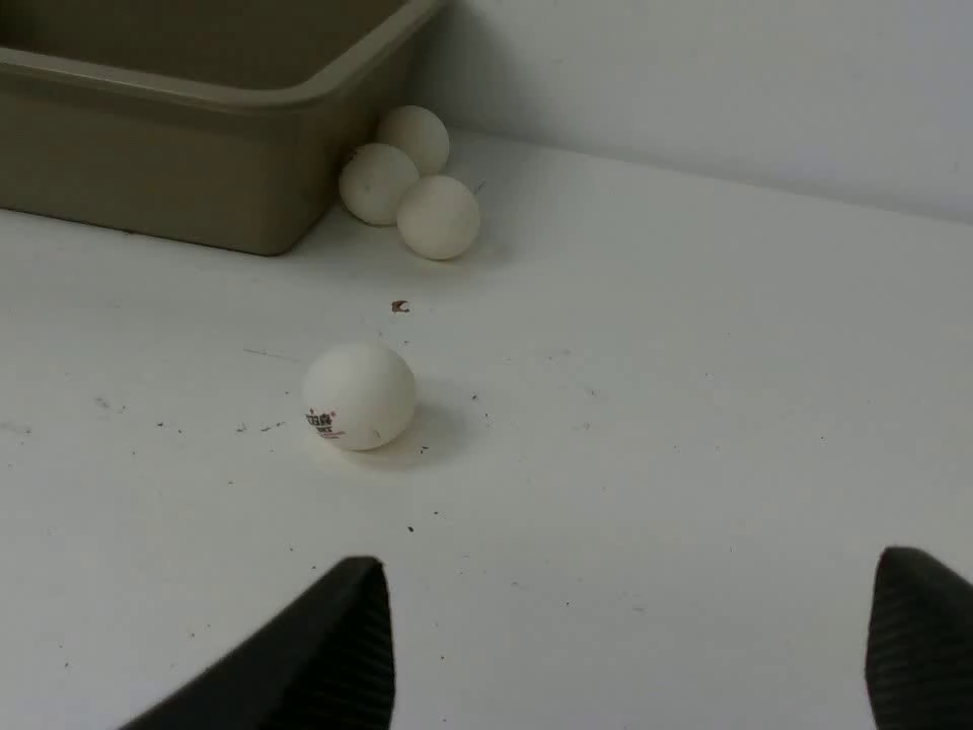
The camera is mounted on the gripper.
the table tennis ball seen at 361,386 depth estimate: 32.8 centimeters
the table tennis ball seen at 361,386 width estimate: 3.9 centimeters
